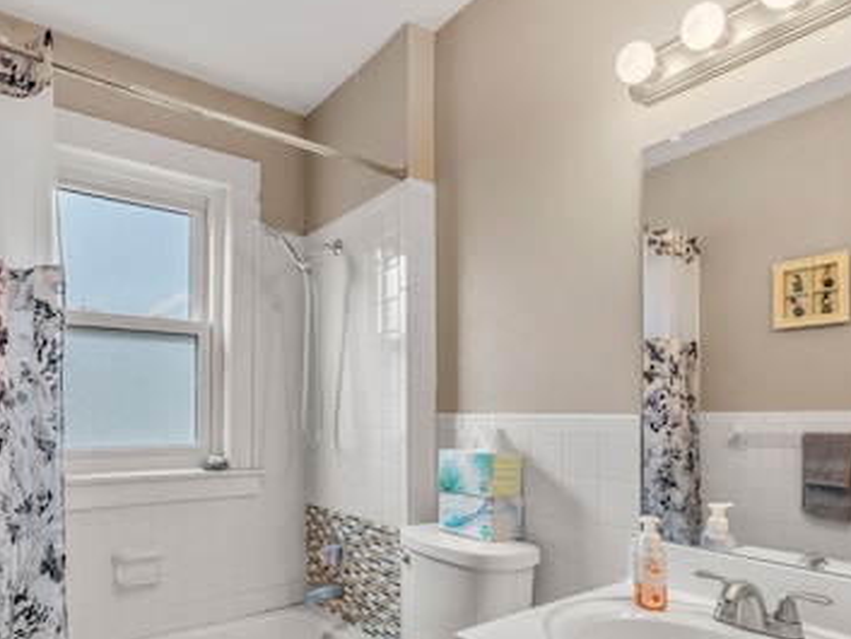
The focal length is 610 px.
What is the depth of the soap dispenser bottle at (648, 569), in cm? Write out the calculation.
Opposite edges: (651, 515), (651, 612)
Physical size ≈ 18.8 cm
Apparent size = 612 - 515 = 97 px
Depth = focal length * physical size / apparent size = 610 * 18.8 / 97 = 118.2 cm
